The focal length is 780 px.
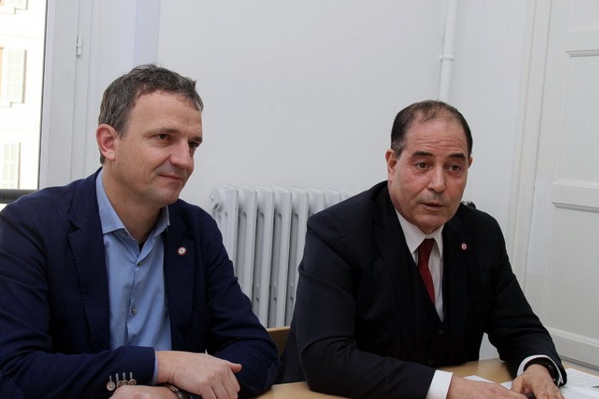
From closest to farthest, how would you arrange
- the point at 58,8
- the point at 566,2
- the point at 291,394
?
the point at 291,394 < the point at 58,8 < the point at 566,2

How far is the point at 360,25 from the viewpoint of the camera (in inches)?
150

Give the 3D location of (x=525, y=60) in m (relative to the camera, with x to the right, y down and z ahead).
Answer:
(1.10, -0.68, 3.84)

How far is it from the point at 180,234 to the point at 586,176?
2.28 metres

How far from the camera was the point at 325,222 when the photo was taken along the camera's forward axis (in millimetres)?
2170

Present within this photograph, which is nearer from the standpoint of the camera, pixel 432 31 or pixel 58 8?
pixel 58 8

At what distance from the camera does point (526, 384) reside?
190cm

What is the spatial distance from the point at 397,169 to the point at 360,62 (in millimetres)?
1725

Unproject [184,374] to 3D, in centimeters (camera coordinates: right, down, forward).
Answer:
(-24, 36, 159)

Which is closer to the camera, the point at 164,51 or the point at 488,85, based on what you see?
the point at 164,51

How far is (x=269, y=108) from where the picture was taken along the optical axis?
353cm

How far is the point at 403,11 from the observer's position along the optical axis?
156 inches

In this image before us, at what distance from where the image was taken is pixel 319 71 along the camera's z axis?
3.68m

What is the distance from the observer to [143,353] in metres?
1.60

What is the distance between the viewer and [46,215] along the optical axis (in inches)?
68.9

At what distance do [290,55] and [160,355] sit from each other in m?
2.19

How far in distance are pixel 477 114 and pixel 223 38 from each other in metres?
1.44

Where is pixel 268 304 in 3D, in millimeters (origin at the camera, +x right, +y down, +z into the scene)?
(-137, 472, 3461)

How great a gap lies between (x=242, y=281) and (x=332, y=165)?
763 mm

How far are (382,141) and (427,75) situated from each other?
0.45 m

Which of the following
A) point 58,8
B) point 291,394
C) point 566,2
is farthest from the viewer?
point 566,2

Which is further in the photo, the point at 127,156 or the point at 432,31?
the point at 432,31

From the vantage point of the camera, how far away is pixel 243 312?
6.44 ft
